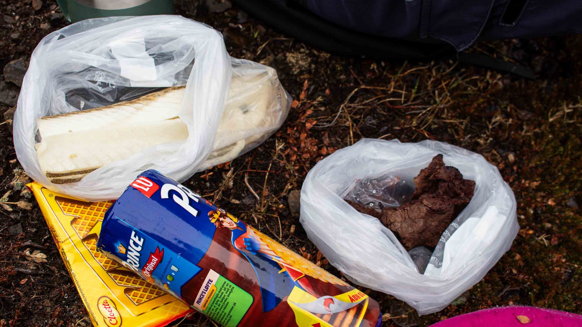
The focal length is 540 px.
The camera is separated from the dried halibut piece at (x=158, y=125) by 415 mm.
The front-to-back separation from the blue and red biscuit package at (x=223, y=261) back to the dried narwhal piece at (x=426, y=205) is 61 mm.
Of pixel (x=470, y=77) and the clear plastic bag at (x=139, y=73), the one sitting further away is pixel (x=470, y=77).
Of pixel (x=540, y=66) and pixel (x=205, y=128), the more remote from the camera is pixel (x=540, y=66).
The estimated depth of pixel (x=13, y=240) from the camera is 412 mm.
